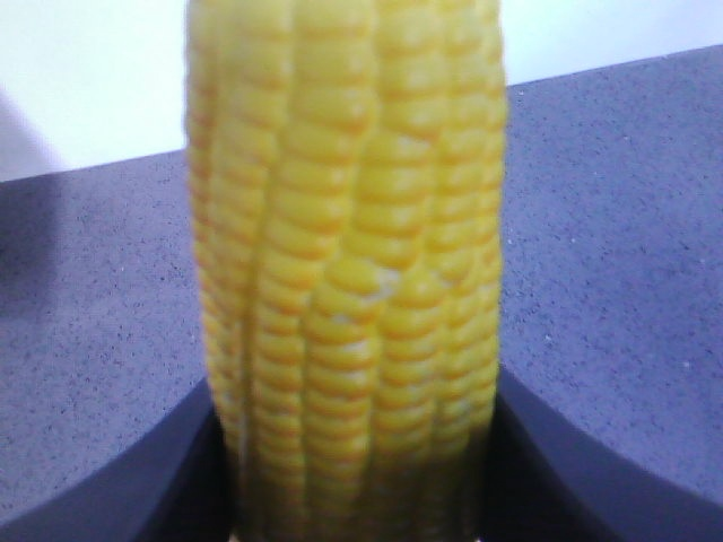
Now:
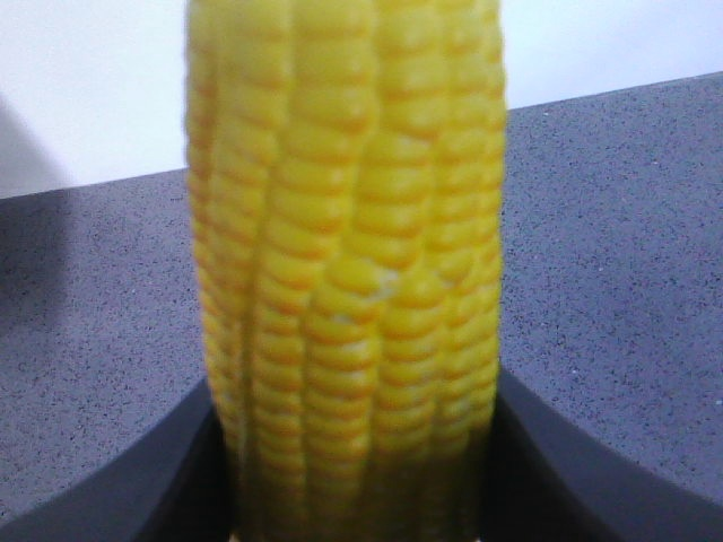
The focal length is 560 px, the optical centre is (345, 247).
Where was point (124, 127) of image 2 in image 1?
[111, 109]
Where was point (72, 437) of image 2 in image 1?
[63, 410]
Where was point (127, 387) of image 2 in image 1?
[116, 362]
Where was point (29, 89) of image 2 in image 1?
[18, 72]
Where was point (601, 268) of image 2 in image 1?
[574, 239]
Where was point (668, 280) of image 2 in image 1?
[638, 249]
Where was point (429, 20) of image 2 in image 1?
moved
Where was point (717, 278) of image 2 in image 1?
[686, 246]
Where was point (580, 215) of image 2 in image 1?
[553, 189]
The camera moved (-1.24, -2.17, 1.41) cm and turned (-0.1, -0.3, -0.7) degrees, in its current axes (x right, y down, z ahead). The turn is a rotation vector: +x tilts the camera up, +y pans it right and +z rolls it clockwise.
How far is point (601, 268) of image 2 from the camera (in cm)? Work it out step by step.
In image 1: (574, 239)
Lens distortion: small
Corrected for the turn = (574, 239) rotated by (0.1, 0.3, 0.7) degrees = (578, 241)
Parallax in y = 241 - 268 = -27 px
Pixels from centre = 241 - 247 = -6 px
Depth = (focal length · move down - pixels from centre · move ahead) / parallax = (560 · (-2.17) - (-6) · 1.41) / (-27) = (-1215.2 - (-8.46)) / (-27) = -1206.74 / (-27) = 44.7 cm
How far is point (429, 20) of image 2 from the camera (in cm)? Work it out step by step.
In image 1: it moved, so can't triangulate
Depth ≈ 6.6 cm
